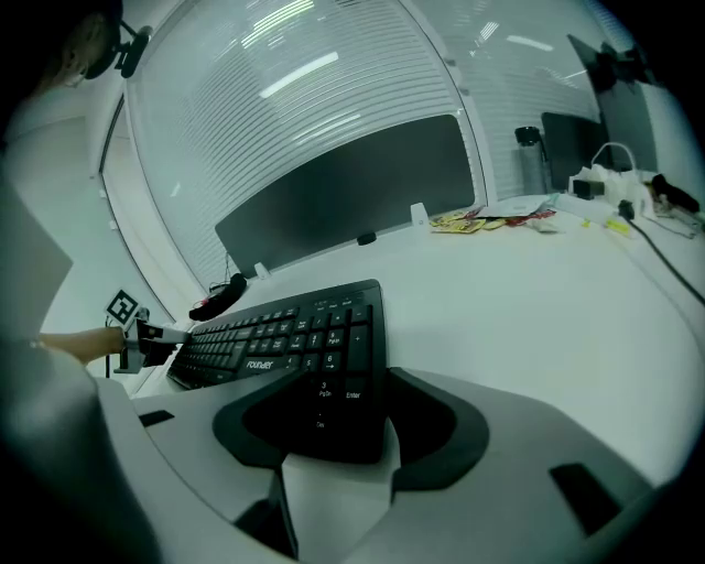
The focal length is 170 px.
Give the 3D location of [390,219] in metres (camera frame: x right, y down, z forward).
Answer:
(0.104, -0.172, 0.406)

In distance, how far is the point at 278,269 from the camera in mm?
543

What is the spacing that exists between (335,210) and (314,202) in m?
0.06

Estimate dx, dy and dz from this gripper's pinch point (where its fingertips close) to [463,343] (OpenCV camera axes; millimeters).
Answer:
(98, -7, 9)

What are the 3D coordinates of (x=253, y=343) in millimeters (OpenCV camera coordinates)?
(-93, 55, 142)

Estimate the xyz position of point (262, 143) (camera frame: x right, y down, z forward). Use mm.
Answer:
(-250, -406, 354)

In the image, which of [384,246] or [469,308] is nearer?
[469,308]

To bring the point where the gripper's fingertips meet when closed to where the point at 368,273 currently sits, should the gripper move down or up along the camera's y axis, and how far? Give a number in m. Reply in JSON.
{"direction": "up", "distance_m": 0.074}

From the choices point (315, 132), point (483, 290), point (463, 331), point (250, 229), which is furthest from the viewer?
point (250, 229)

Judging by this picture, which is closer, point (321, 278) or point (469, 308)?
point (469, 308)

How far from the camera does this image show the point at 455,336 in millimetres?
123

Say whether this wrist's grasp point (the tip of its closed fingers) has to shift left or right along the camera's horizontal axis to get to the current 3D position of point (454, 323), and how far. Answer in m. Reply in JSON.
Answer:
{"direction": "right", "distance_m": 0.101}

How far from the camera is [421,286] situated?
0.19 m

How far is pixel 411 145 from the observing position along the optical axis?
11.84 inches

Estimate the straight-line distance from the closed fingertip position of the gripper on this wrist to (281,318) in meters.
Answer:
0.08

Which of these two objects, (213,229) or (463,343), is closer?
(463,343)

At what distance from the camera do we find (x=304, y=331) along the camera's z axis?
134 millimetres

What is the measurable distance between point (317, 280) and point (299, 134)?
0.39m

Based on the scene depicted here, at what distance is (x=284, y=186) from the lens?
38.9cm

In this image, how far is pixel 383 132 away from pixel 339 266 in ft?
1.07

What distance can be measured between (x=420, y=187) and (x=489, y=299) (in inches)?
13.06

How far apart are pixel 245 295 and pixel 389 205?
495mm

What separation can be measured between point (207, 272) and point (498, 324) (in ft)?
3.13

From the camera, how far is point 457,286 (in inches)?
6.62

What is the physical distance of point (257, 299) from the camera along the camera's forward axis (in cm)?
39.3

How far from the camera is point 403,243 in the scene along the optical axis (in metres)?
0.33

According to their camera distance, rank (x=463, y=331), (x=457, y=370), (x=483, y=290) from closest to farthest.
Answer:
1. (x=457, y=370)
2. (x=463, y=331)
3. (x=483, y=290)
